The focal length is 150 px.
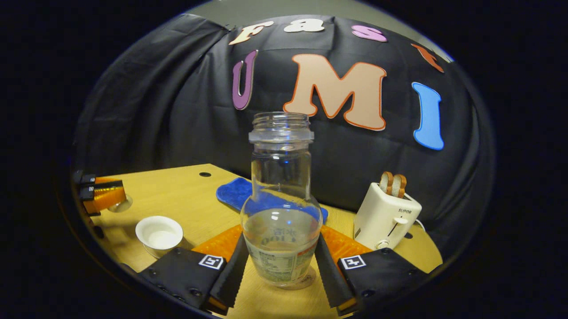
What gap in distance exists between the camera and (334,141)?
47.3 centimetres

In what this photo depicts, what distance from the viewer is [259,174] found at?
90mm

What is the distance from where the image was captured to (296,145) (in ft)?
0.277

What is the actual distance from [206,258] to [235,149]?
68.2 cm

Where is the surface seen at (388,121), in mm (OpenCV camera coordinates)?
(362, -165, 375)

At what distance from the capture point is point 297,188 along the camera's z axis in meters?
0.090

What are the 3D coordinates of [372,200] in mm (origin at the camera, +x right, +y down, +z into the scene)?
(237, 112, 316)

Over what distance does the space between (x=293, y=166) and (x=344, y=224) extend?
1.462 feet

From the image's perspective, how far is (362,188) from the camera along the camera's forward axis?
1.509 ft

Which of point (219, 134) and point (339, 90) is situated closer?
point (339, 90)

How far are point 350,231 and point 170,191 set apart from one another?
0.624 meters

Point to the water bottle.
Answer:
(281, 222)

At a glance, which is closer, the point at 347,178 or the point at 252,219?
the point at 252,219

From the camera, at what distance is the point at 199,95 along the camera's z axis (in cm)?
74.0

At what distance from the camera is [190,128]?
0.784 m

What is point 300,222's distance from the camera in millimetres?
87

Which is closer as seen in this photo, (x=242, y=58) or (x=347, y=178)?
(x=347, y=178)

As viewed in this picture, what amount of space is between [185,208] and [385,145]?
2.202ft
